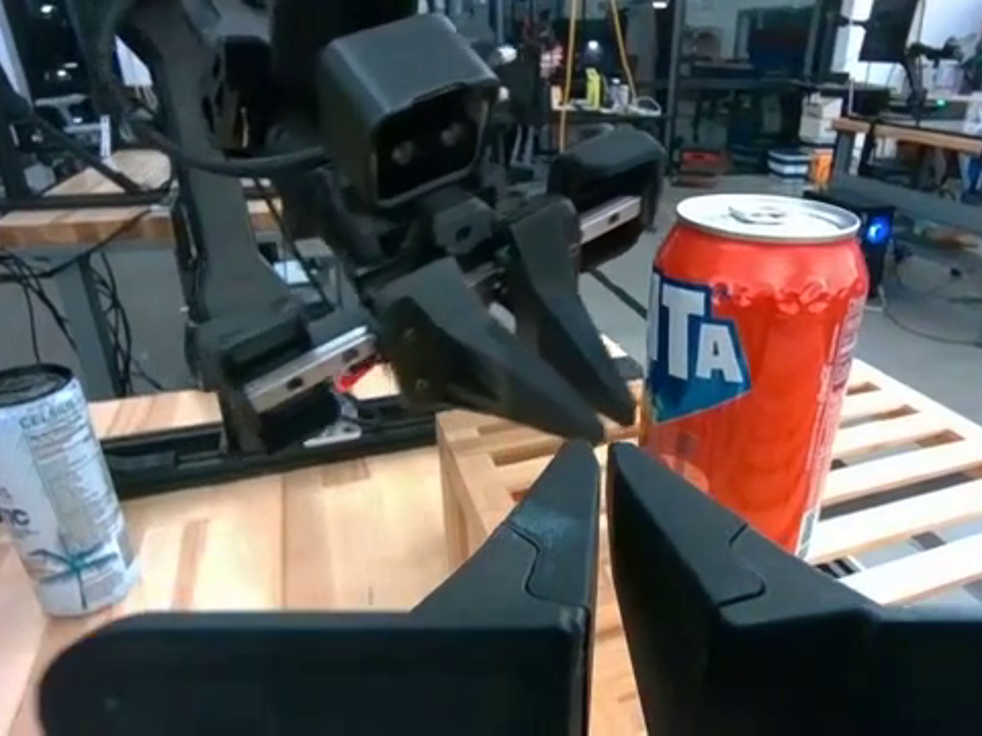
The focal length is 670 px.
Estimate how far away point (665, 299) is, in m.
0.195
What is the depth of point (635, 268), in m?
3.835
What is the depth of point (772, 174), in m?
5.549
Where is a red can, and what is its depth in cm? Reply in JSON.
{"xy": [762, 274], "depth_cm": 17.9}
